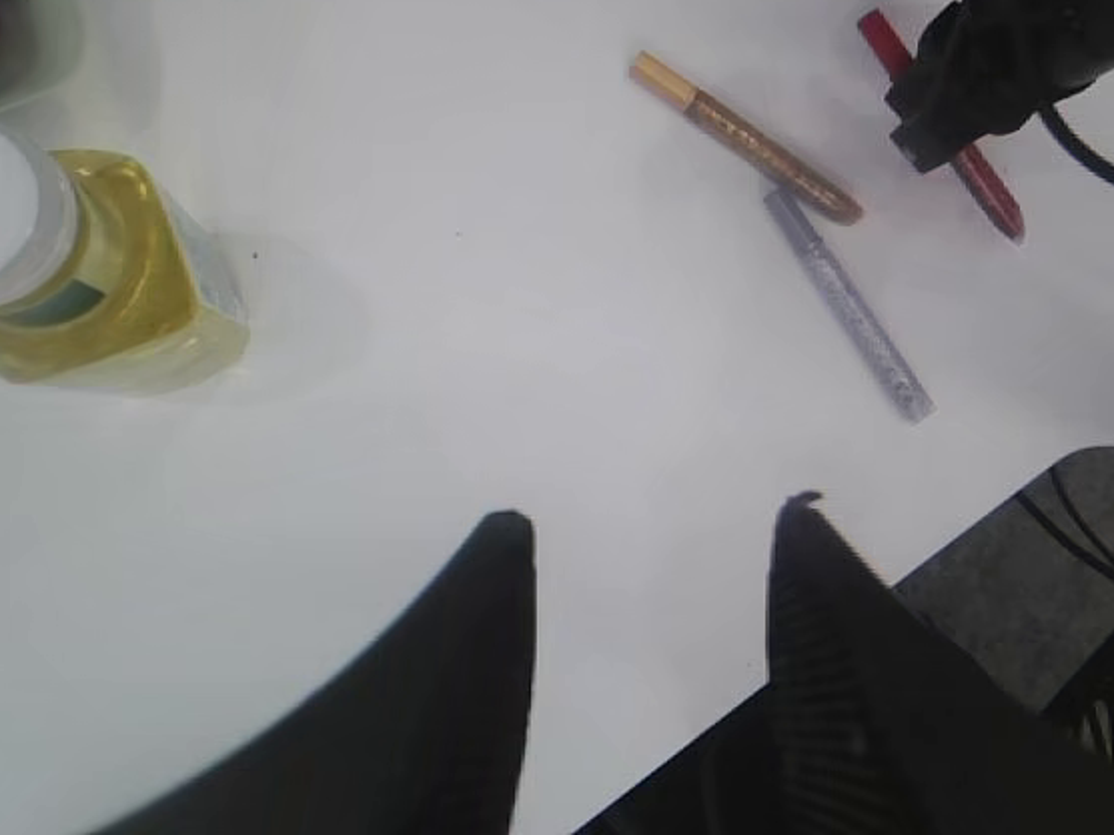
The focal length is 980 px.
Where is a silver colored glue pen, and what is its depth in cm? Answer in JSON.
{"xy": [890, 369], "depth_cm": 46.4}
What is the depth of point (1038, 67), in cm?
34.9
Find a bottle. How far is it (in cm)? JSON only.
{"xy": [117, 295], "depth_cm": 26.4}
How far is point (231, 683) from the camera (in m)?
0.39
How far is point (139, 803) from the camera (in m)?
0.38
